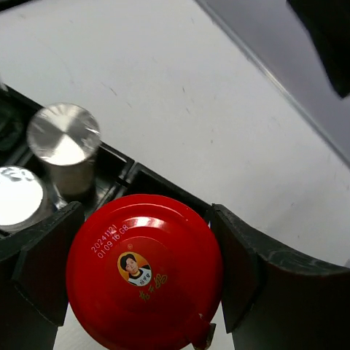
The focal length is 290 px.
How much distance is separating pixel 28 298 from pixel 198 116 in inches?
18.13

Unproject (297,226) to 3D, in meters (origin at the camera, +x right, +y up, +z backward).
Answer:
(0.202, -0.087, -0.486)

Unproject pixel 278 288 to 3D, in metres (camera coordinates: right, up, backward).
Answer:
(0.023, -0.025, -0.064)

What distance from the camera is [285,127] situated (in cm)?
55.2

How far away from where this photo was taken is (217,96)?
53.6cm

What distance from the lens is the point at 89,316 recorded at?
9.5 centimetres

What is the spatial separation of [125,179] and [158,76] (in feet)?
0.800

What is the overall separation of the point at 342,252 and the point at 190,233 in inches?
19.22

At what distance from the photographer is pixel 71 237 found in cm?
11.9

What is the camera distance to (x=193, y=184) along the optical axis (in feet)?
1.527

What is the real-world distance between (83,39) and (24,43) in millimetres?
98

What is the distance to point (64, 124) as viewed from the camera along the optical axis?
0.914 feet

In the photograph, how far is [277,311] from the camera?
0.064 m

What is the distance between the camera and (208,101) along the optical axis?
0.527m

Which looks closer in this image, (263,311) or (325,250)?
(263,311)

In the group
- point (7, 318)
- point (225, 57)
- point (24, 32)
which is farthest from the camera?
point (225, 57)
